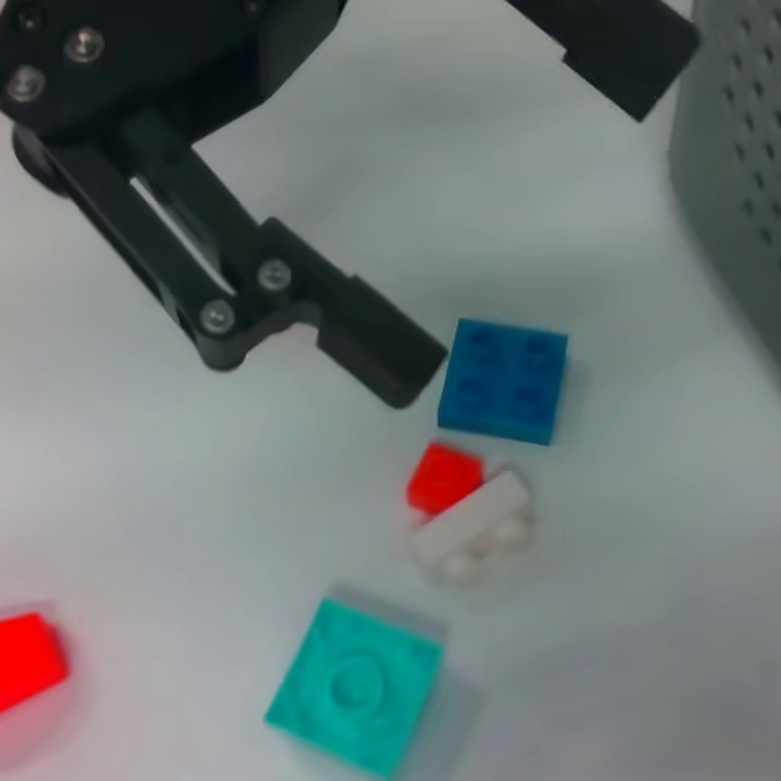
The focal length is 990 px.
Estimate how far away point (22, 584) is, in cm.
25.6
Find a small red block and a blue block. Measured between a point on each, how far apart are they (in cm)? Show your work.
Small red block: at (443, 476), depth ≈ 25.4 cm
Blue block: at (507, 379), depth ≈ 26.9 cm
Difference in the image plane ≈ 3.1 cm
Depth difference = 26.9 - 25.4 = 1.5 cm
Distance = √(difference in the image plane² + depth difference²) = √(3.1² + 1.5²) = 3.4 cm
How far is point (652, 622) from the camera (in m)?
0.24
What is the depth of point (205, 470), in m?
0.27
